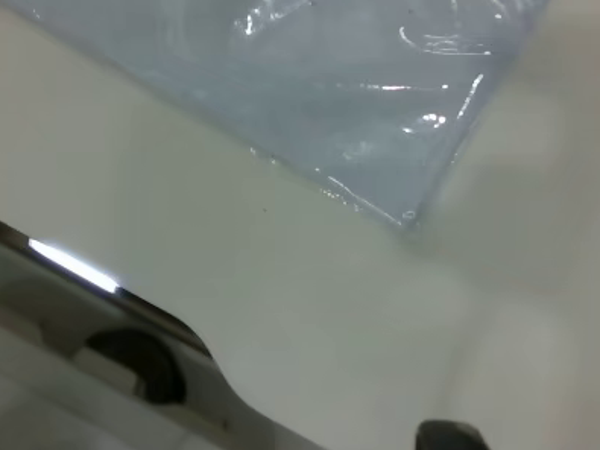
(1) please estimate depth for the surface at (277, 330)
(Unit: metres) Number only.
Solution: 0.481
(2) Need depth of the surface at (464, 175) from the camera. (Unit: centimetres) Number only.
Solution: 45.1
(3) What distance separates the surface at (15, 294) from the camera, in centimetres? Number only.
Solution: 99.8
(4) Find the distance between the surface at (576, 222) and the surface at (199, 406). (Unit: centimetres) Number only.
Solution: 58.7
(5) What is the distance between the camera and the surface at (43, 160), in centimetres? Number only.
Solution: 48.3
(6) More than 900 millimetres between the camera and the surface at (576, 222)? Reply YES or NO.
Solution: NO
